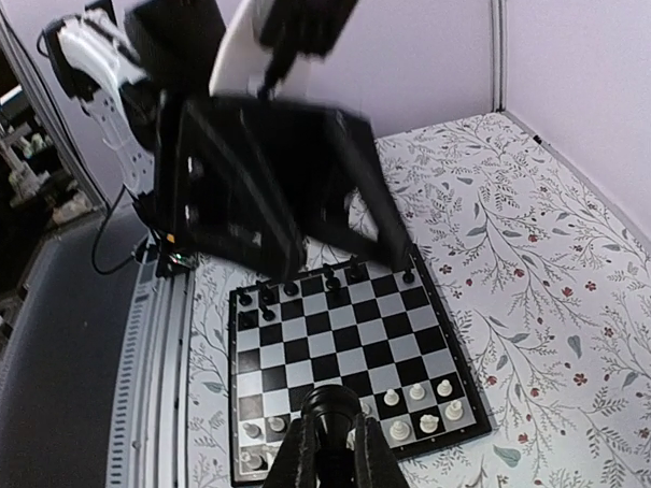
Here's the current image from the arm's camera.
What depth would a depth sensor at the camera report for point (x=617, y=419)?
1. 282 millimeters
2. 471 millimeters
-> 1
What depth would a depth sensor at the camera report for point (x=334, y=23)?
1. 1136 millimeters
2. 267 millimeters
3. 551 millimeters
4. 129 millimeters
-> 4
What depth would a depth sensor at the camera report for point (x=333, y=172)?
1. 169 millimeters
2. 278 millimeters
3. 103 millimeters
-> 1
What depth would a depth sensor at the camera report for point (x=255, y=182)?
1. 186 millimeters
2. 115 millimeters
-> 2
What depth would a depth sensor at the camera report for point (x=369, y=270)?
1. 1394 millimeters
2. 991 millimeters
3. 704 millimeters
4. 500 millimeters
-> 4
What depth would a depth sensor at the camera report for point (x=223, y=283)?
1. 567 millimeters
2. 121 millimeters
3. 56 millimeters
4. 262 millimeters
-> 1
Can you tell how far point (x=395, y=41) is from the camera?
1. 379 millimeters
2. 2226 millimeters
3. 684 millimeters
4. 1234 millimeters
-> 3
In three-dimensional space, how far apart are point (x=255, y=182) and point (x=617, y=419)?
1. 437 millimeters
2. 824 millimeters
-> 1
